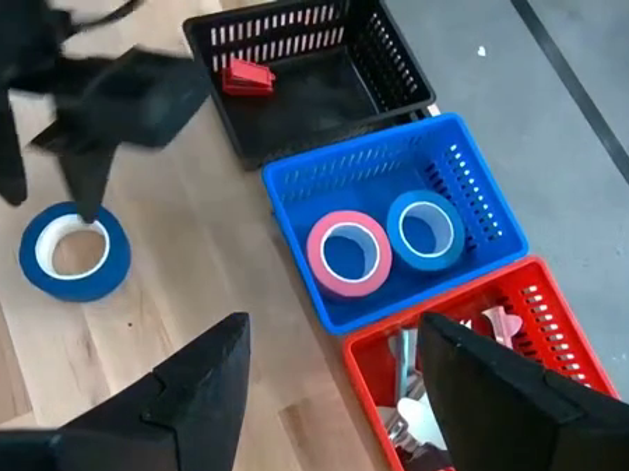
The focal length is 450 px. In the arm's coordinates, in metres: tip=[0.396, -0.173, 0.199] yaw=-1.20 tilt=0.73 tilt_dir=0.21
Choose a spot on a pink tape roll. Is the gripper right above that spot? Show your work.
Pink tape roll: pixel (352, 225)
Going straight down, the gripper lands at: (268, 390)
Error right in the image ≈ 0.053 m
Error up in the image ≈ 0.109 m
Image right, in the arm's axes = (cos(yaw), sin(yaw)) = (cos(-1.20), sin(-1.20)) = (0.362, -0.932)
Image up, in the arm's axes = (-sin(yaw), cos(yaw)) = (0.932, 0.362)
Move = error right × image right + error up × image up = 0.053 × (0.362, -0.932) + 0.109 × (0.932, 0.362) = (0.121, -0.010) m
New position = tip + move = (0.396, -0.173) + (0.121, -0.010) = (0.517, -0.183) m
Distance to move = √(0.121² + (-0.010)²) = 0.121 m
Lined up (within 0.02 m)? 0.121 ≥ 0.02, so no
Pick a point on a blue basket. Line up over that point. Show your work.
Blue basket: pixel (355, 174)
Going straight down, the gripper lands at: (268, 390)
Error right in the image ≈ 0.058 m
Error up in the image ≈ 0.153 m
Image right, in the arm's axes = (cos(yaw), sin(yaw)) = (cos(-1.20), sin(-1.20)) = (0.362, -0.932)
Image up, in the arm's axes = (-sin(yaw), cos(yaw)) = (0.932, 0.362)
Move = error right × image right + error up × image up = 0.058 × (0.362, -0.932) + 0.153 × (0.932, 0.362) = (0.164, 0.001) m
New position = tip + move = (0.396, -0.173) + (0.164, 0.001) = (0.560, -0.172) m
Distance to move = √(0.164² + 0.001²) = 0.164 m
Already lined up (within 0.02 m)? 0.164 ≥ 0.02, so no
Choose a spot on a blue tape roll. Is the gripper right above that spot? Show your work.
Blue tape roll: pixel (85, 287)
Going straight down, the gripper lands at: (268, 390)
Error right in the image ≈ -0.116 m
Error up in the image ≈ 0.058 m
Image right, in the arm's axes = (cos(yaw), sin(yaw)) = (cos(-1.20), sin(-1.20)) = (0.362, -0.932)
Image up, in the arm's axes = (-sin(yaw), cos(yaw)) = (0.932, 0.362)
Move = error right × image right + error up × image up = -0.116 × (0.362, -0.932) + 0.058 × (0.932, 0.362) = (0.012, 0.129) m
New position = tip + move = (0.396, -0.173) + (0.012, 0.129) = (0.408, -0.044) m
Distance to move = √(0.012² + 0.129²) = 0.130 m
Lined up (within 0.02 m)? 0.130 ≥ 0.02, so no
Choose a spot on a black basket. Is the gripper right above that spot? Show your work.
Black basket: pixel (327, 42)
Going straight down, the gripper lands at: (268, 390)
Error right in the image ≈ 0.040 m
Error up in the image ≈ 0.279 m
Image right, in the arm's axes = (cos(yaw), sin(yaw)) = (cos(-1.20), sin(-1.20)) = (0.362, -0.932)
Image up, in the arm's axes = (-sin(yaw), cos(yaw)) = (0.932, 0.362)
Move = error right × image right + error up × image up = 0.040 × (0.362, -0.932) + 0.279 × (0.932, 0.362) = (0.275, 0.064) m
New position = tip + move = (0.396, -0.173) + (0.275, 0.064) = (0.671, -0.109) m
Distance to move = √(0.275² + 0.064²) = 0.282 m
Lined up (within 0.02 m)? 0.282 ≥ 0.02, so no
